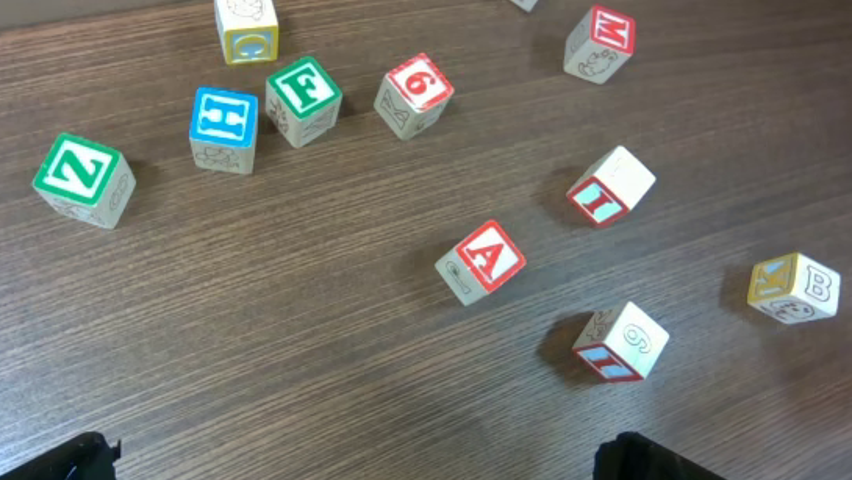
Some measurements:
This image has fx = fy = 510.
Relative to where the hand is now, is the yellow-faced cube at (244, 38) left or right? The answer is left.
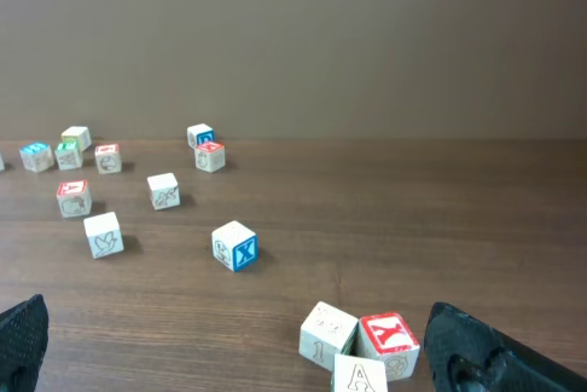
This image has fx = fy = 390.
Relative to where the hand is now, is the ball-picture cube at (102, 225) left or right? The answer is left.
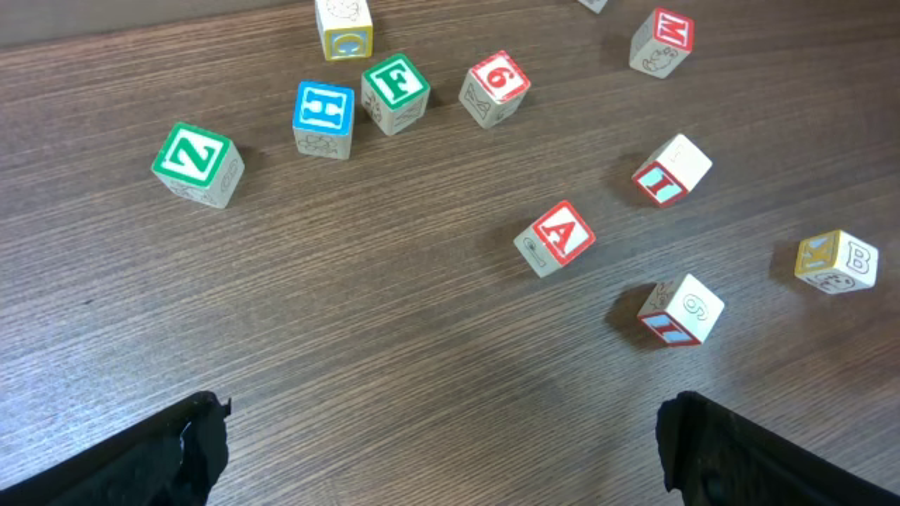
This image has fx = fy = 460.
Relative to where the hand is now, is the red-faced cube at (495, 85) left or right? The answer is right.
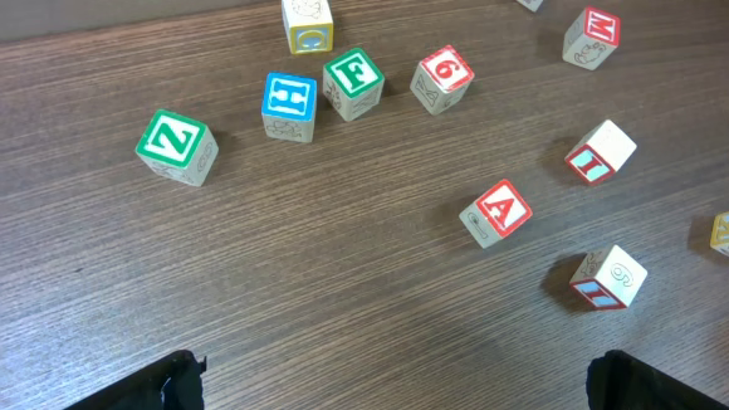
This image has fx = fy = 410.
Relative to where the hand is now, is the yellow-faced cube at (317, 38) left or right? The answer is left.
